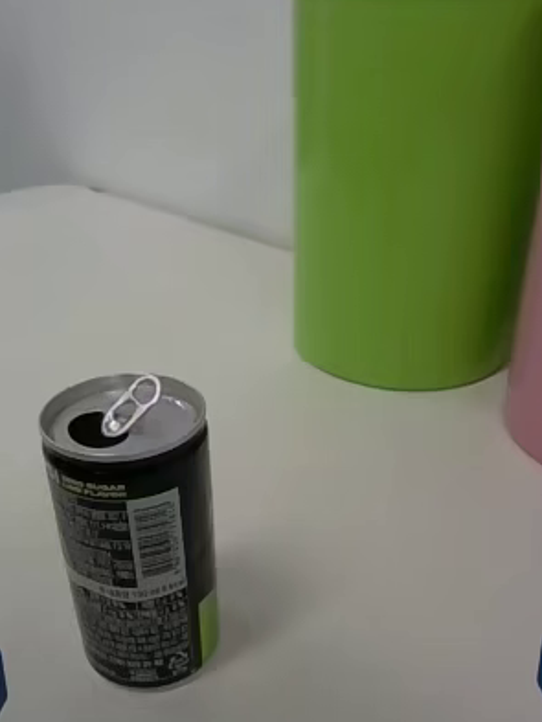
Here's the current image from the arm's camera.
Is there a can in this image?
=> Yes.
How far apart, point to point, are the lime green bin near [423, 184] and the spot at pixel [485, 294]? Don't guess: give "missing" if it isn't shown.
=> 7.8 centimeters.
Estimate the true distance between the spot at pixel [147, 427] and the spot at pixel [361, 230].
=> 24.1 centimeters.
